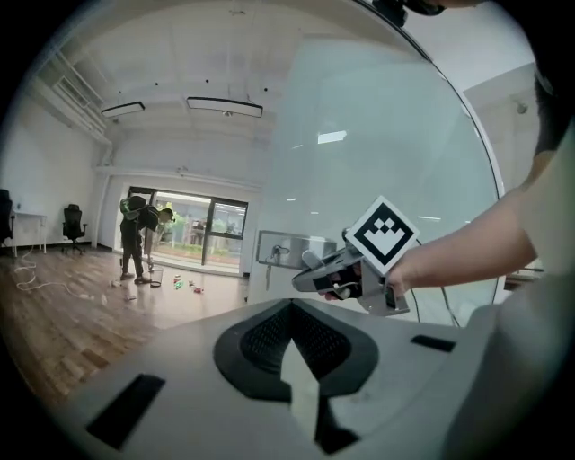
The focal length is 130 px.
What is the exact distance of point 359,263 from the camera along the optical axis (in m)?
0.16

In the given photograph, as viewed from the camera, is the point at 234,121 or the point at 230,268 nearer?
the point at 234,121

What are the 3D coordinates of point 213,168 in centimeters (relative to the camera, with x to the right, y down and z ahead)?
(-173.1, -142.5, 272.0)

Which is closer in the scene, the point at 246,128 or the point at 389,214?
the point at 389,214

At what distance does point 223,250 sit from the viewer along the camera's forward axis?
3202mm

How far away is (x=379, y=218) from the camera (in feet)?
0.46

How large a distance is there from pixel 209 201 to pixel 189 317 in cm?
267.8

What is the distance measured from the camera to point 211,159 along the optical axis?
270.1 cm

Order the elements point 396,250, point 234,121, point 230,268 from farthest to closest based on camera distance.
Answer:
point 230,268
point 234,121
point 396,250

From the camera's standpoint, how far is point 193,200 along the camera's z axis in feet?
9.74

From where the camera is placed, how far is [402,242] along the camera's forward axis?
0.417 ft

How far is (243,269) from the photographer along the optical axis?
306.1 cm

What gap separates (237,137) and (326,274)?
369.2cm

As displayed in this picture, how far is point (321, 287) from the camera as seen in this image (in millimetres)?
195

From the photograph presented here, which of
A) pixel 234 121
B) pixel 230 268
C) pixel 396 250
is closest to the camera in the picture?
pixel 396 250

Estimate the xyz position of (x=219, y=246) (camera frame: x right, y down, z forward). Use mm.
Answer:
(-1741, 408, 3182)

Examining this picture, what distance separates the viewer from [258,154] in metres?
2.99

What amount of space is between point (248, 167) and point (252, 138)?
716 millimetres

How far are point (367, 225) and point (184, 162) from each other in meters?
3.82

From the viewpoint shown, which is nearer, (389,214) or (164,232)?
(389,214)

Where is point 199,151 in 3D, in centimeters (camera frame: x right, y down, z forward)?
(-213.2, -188.1, 260.5)

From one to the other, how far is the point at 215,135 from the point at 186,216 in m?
2.15

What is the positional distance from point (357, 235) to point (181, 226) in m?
3.94
